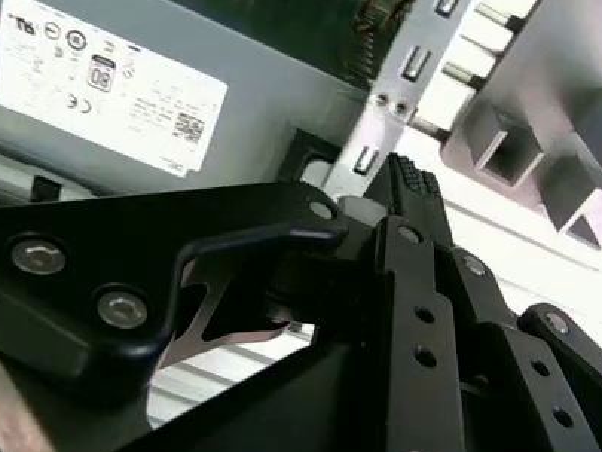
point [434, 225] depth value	13.5 centimetres
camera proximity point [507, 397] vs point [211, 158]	Point [507, 397]
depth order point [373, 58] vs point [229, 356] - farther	Point [229, 356]
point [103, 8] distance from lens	20.2 centimetres
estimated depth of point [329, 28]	25.0 centimetres
